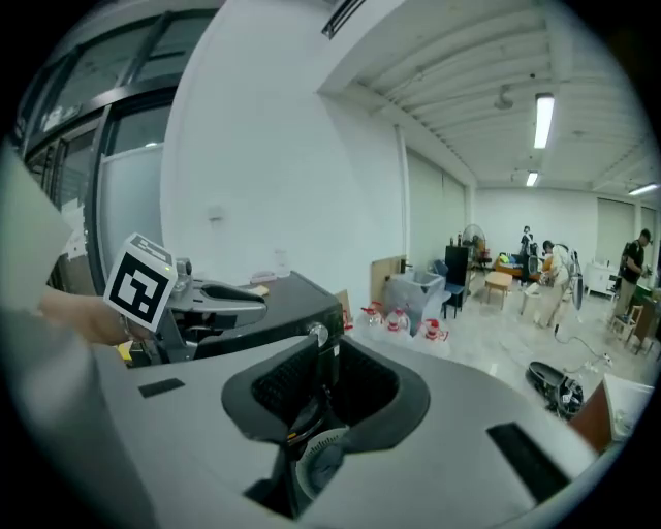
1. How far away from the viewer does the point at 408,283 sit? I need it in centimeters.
Around 150.1 cm.
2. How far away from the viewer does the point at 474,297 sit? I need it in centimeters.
Around 251.4 cm.
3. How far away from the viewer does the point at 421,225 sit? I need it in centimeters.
Around 230.0 cm.
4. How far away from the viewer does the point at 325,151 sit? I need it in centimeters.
Around 117.4 cm.
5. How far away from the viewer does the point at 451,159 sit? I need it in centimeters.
Around 247.6 cm.
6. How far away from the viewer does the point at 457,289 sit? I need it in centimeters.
Around 204.6 cm.
